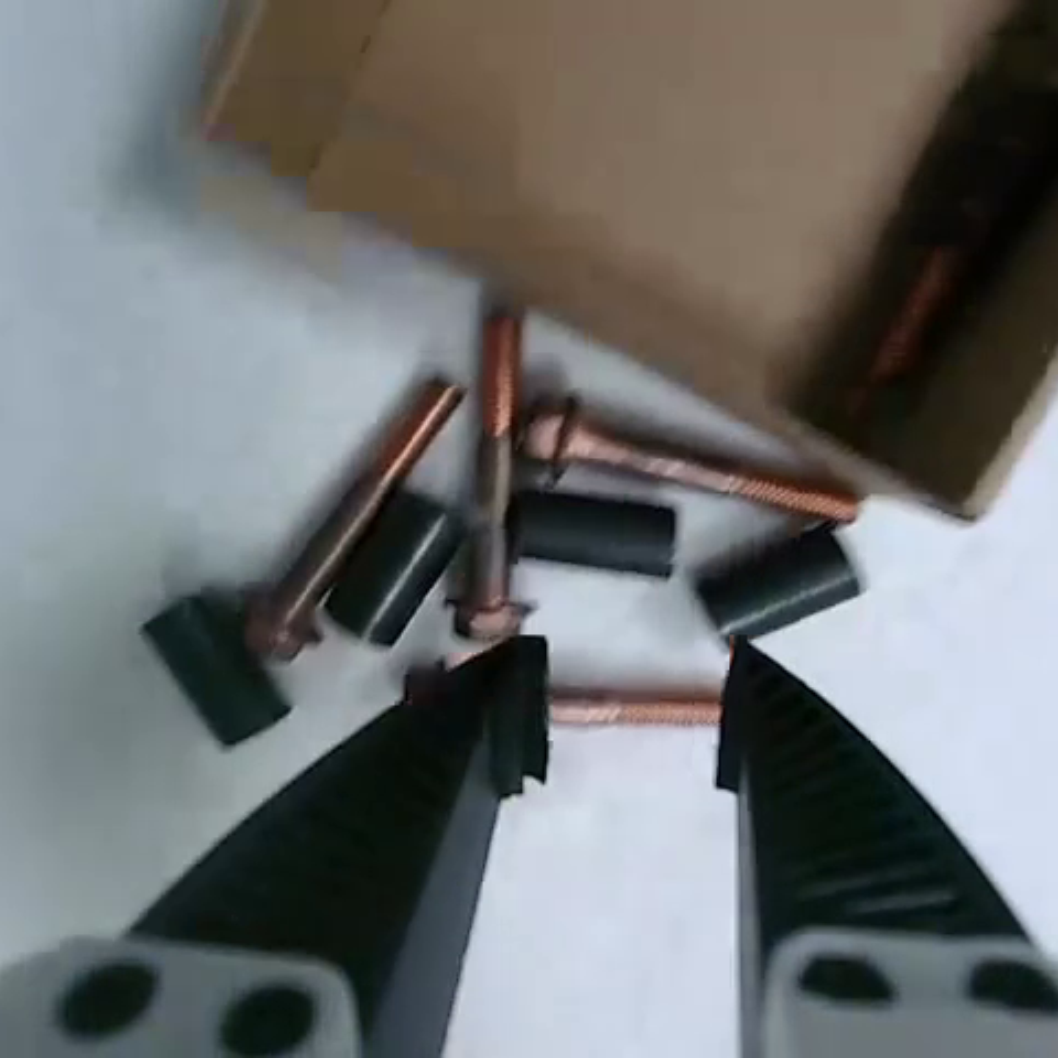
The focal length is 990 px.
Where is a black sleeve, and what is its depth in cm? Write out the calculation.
Position in the image: (774, 585)
Edges: (705, 613), (848, 553)
Apparent size = sqrt((848 - 705)**2 + (613 - 553)**2) = 155 px
Real size ~ 3.3 cm
Depth = focal length * real size / apparent size = 990 * 3.3 / 155 = 21.1 cm
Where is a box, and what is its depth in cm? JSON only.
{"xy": [611, 153], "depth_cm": 21.4}
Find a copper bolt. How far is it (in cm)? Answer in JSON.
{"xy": [915, 311], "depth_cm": 21.1}
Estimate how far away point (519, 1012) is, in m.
0.245
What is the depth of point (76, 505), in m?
0.226
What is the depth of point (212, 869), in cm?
9.0
